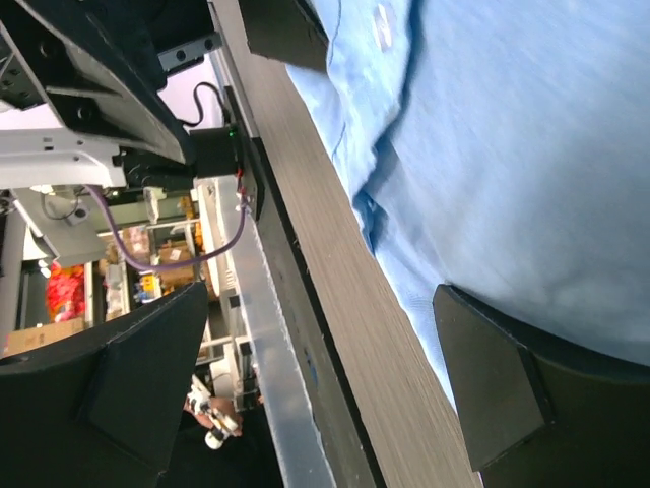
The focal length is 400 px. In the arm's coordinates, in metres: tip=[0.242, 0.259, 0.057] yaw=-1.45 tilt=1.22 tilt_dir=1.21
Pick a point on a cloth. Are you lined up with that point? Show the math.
Cloth: pixel (485, 139)
Where the gripper would land if it went straight down: (419, 270)
Offset right in the image ≈ 0.025 m
Offset up in the image ≈ 0.057 m
Image right, in the arm's axes = (cos(yaw), sin(yaw)) = (cos(-1.45), sin(-1.45)) = (0.121, -0.993)
Image up, in the arm's axes = (-sin(yaw), cos(yaw)) = (0.993, 0.121)
Move = offset right × image right + offset up × image up = 0.025 × (0.121, -0.993) + 0.057 × (0.993, 0.121) = (0.060, -0.018) m
New position = tip + move = (0.242, 0.259) + (0.060, -0.018) = (0.302, 0.241) m
Length of the move = √(0.060² + (-0.018)²) = 0.063 m
Lined up (within 0.02 m)? 0.063 ≥ 0.02, so no
